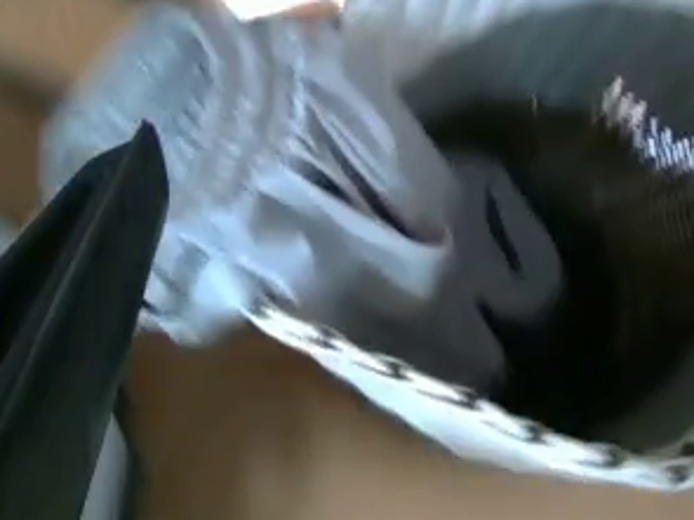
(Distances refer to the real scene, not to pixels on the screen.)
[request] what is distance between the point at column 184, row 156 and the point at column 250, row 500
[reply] 51.2 centimetres
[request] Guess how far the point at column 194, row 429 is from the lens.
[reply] 74.4 centimetres
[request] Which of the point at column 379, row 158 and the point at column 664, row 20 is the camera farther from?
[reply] the point at column 664, row 20
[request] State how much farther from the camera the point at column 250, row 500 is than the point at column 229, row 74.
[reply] 46.0 centimetres
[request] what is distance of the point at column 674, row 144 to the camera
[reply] 67.3 centimetres
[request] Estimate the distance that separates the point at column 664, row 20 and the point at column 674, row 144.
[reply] 12.4 centimetres
